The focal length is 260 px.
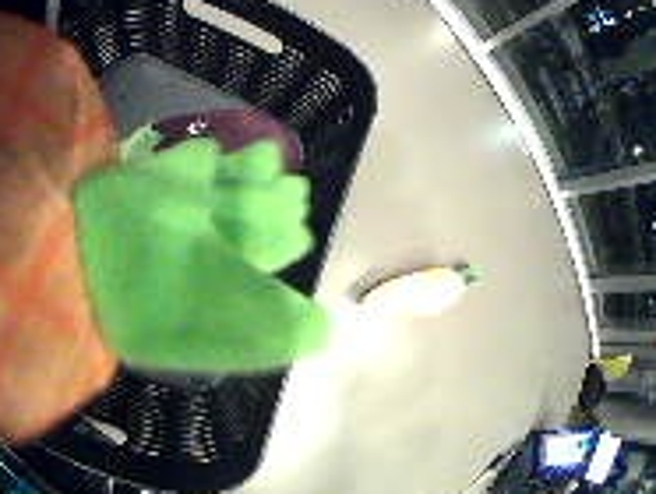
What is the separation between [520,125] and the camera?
1345mm

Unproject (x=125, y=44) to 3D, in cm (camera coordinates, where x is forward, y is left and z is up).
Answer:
(19.3, 23.1, 22.0)

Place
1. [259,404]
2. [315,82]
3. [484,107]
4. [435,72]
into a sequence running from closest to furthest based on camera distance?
[259,404]
[315,82]
[435,72]
[484,107]

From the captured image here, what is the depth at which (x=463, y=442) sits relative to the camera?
445 millimetres

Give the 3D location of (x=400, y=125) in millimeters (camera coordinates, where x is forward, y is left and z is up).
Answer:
(389, -117, 195)

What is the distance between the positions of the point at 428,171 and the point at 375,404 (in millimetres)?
374

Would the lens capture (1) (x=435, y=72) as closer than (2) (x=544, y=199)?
Yes

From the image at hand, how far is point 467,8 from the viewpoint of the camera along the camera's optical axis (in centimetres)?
120.7

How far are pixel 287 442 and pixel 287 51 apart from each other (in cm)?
44.0

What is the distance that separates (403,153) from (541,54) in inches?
133.02

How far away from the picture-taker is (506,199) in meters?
0.523

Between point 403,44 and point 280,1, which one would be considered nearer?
point 280,1

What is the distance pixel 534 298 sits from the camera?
580 millimetres

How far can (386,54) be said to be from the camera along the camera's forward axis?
0.384m

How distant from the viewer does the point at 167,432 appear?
0.173 meters

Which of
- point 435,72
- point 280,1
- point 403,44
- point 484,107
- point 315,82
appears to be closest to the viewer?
point 315,82

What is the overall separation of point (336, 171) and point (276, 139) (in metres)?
0.063

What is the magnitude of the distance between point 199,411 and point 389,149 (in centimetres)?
40.8

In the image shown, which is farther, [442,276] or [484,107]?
[484,107]

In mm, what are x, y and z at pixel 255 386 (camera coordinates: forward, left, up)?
(184, 54, -106)

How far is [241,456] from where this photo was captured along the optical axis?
0.156m

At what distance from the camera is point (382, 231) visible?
1.199ft

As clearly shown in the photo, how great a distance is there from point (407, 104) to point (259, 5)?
0.312 m
